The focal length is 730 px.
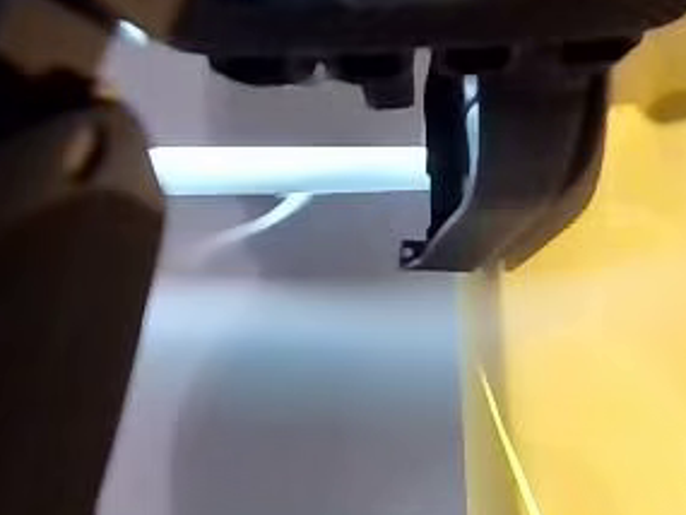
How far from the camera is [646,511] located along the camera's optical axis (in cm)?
17.0

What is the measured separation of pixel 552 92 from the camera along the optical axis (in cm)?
17.4

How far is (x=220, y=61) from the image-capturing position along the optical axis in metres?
0.077

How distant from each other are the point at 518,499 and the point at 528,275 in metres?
0.062

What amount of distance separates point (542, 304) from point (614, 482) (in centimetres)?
4.5

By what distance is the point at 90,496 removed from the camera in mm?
67

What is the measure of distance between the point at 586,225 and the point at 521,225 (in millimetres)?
28

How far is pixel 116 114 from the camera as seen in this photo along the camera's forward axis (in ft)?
0.201

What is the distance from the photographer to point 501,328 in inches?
8.14

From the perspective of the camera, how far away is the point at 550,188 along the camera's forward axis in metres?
0.186

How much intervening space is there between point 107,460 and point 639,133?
0.454ft

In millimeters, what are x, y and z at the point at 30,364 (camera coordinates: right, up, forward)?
(-21, -7, 51)

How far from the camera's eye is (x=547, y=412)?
185mm

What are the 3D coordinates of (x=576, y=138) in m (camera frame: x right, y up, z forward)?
(0.057, 0.029, 0.176)

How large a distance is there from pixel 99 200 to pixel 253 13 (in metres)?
0.022

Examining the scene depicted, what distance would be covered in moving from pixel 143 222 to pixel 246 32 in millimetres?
20

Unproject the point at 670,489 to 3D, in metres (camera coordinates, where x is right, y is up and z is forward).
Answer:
(0.072, -0.051, 0.165)

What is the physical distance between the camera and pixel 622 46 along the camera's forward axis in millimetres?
79
